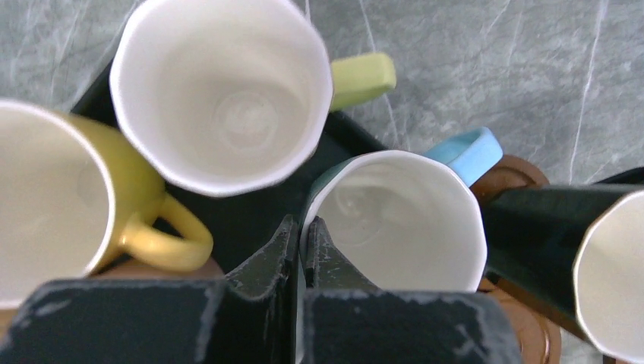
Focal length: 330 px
### At what distance from the camera does the blue cup at 399,220 appear? (in inches) Digits only.
7.1

### Check which of the spot at pixel 134,301 and the spot at pixel 193,34 is farther from the camera.
spot at pixel 193,34

### is the spot at pixel 346,42 behind the spot at pixel 78,130 depth-wise
(Y/N)
Y.

### Is the camera closer to the spot at pixel 500,114 than to the spot at pixel 176,119? (Y/N)
N.

### Give me the direct distance from the spot at pixel 134,301 to the blue cup at 399,220. (in inches) Digits only.
6.3

### Report the depth value at the spot at pixel 204,187. (in inches) Digits only.
4.9

